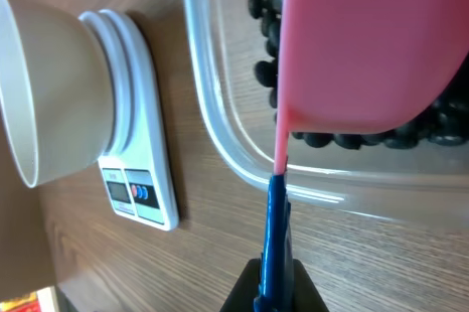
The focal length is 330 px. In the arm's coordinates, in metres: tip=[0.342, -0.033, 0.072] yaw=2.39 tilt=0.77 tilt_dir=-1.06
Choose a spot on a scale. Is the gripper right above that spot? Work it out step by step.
Scale: pixel (133, 160)
Going straight down, the gripper lands at: (397, 201)
Error right in the image ≈ -0.255 m
Error up in the image ≈ -0.019 m, after correcting for the viewing angle (in raw pixels, the point is above the landing spot)
Image right, in the arm's axes = (cos(yaw), sin(yaw)) = (cos(2.39), sin(2.39)) = (-0.731, 0.683)
Image up, in the arm's axes = (-sin(yaw), cos(yaw)) = (-0.683, -0.731)
Move = error right · image right + error up · image up = -0.255 · (-0.731, 0.683) + (-0.019) · (-0.683, -0.731) = (0.199, -0.160) m
Target = tip + move = (0.342, -0.033) + (0.199, -0.160) = (0.541, -0.193) m
Length of the move = √(0.199² + (-0.160)²) = 0.255 m
Lined up (within 0.02 m)? 0.255 ≥ 0.02, so no
